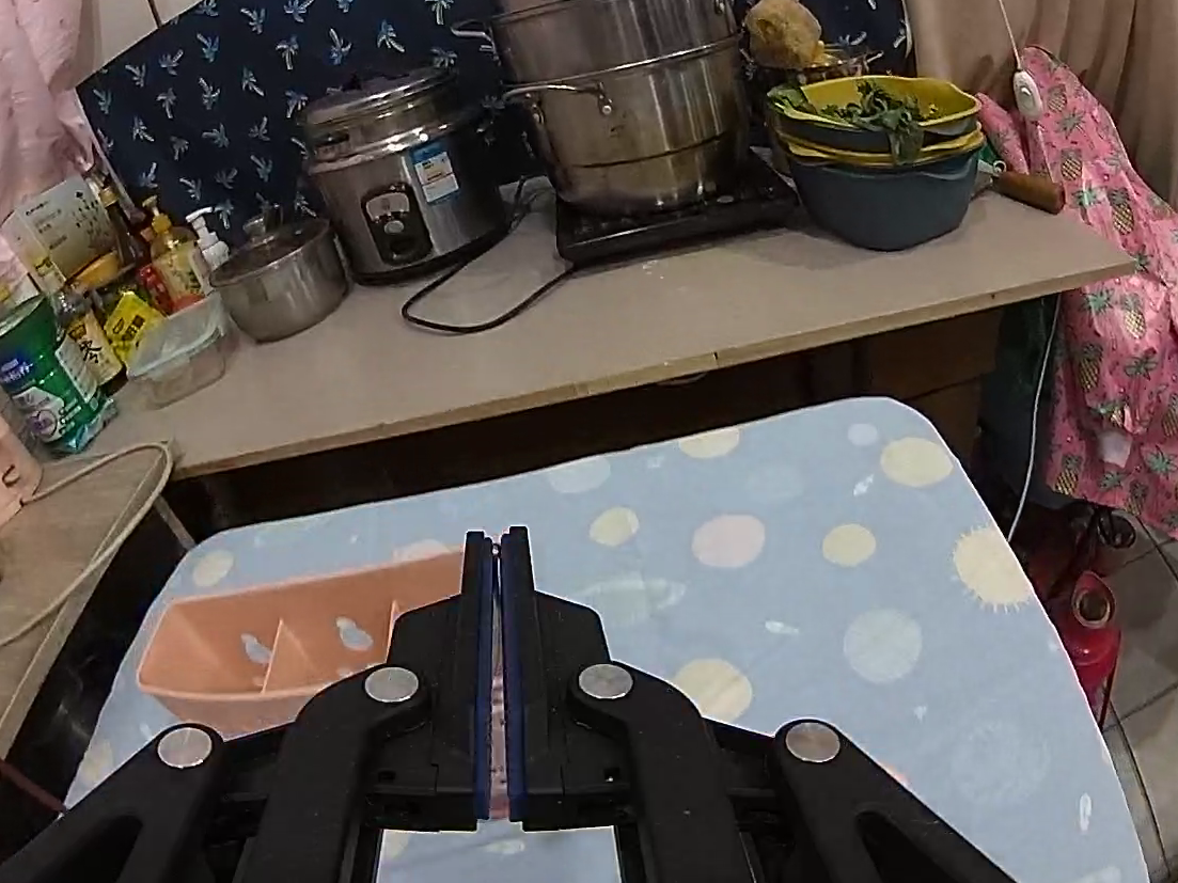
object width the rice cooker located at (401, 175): 23.3 cm.
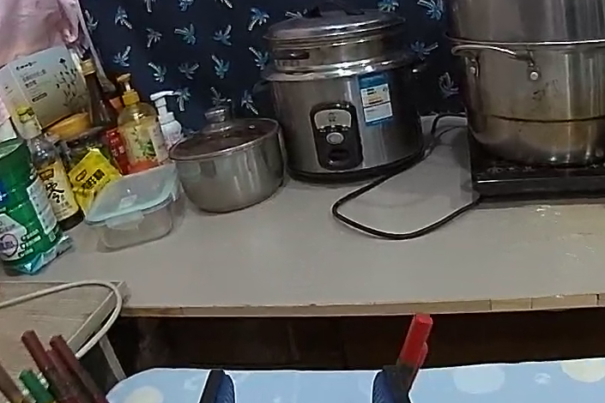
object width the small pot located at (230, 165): 17.7 cm.
